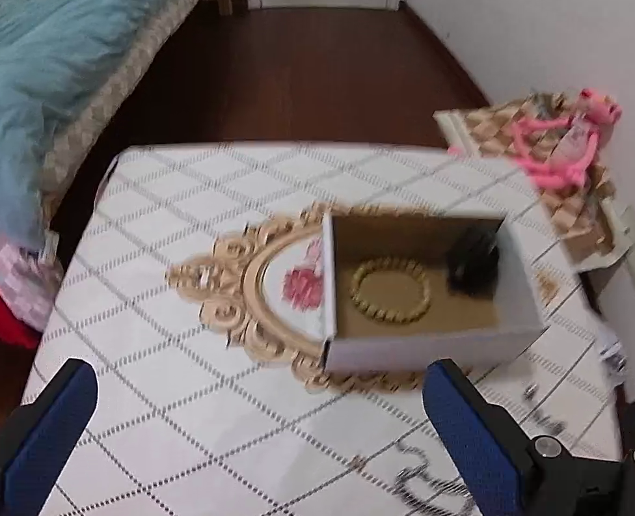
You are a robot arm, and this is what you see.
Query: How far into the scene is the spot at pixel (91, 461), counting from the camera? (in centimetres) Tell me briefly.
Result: Its depth is about 25.7 centimeters.
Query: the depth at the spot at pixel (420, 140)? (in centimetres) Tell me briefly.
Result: About 129.1 centimeters.
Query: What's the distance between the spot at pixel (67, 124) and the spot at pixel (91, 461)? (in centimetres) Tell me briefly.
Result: roughly 50.8 centimeters
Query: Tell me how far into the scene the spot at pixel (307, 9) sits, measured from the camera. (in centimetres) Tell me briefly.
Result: 210.9 centimeters or so.
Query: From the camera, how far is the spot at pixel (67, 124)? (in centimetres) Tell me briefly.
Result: About 51.6 centimeters.
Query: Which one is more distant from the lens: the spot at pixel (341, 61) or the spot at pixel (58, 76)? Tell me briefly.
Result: I'd go with the spot at pixel (341, 61).
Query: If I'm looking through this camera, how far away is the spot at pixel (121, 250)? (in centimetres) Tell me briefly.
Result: Somewhere near 39.3 centimeters.
